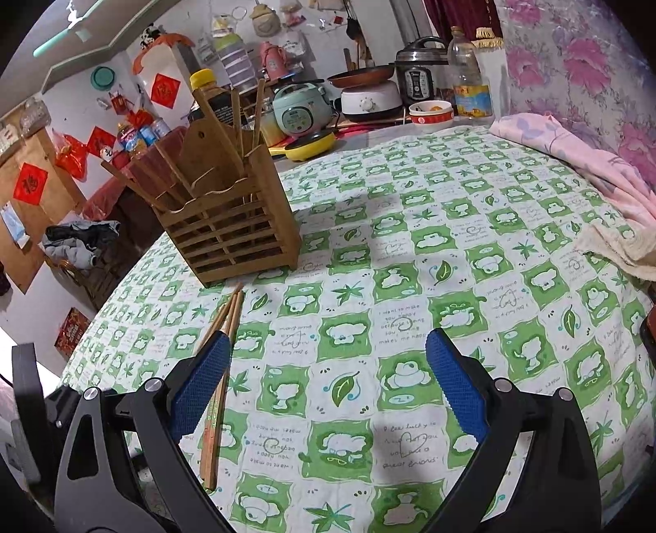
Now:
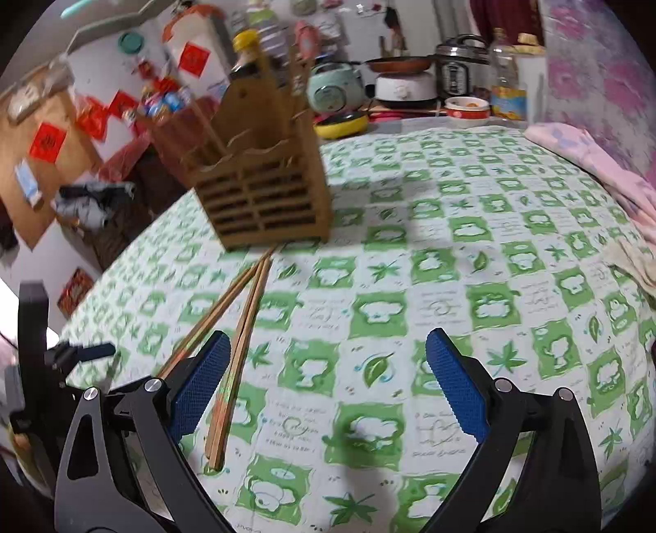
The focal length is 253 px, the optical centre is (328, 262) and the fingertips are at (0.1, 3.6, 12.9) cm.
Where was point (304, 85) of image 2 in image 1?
[255, 121]
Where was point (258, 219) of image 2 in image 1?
[228, 255]
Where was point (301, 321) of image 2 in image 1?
[273, 349]
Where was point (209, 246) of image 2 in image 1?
[189, 282]
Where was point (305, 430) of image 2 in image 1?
[283, 449]
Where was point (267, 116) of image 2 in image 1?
[226, 154]
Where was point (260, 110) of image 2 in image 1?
[219, 149]
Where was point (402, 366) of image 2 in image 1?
[367, 384]
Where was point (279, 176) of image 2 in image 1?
[243, 212]
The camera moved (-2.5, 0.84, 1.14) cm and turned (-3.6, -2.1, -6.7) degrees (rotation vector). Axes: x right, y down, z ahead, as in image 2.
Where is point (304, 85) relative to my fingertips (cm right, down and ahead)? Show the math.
Same point in image 1: (255, 121)
Lens distortion: too large to triangulate
Estimated depth ≈ 21.5 cm
Right of the camera ≈ -2.6 cm
Down from the camera ≈ -18.4 cm
Offset = (right, down, depth) - fingertips = (-2.6, -18.4, 21.5) - (0.1, 3.6, 12.9) = (-2.7, -22.0, 8.6) cm
Would the fingertips close on that exact spot? no
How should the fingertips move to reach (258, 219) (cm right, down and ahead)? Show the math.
Same point in image 1: (228, 255)
Lens distortion: too large to triangulate
Estimated depth ≈ 26.9 cm
Right of the camera ≈ -7.8 cm
Down from the camera ≈ -4.7 cm
Offset = (right, down, depth) - fingertips = (-7.8, -4.7, 26.9) - (0.1, 3.6, 12.9) = (-7.9, -8.3, 14.0) cm
Would the fingertips close on that exact spot? no
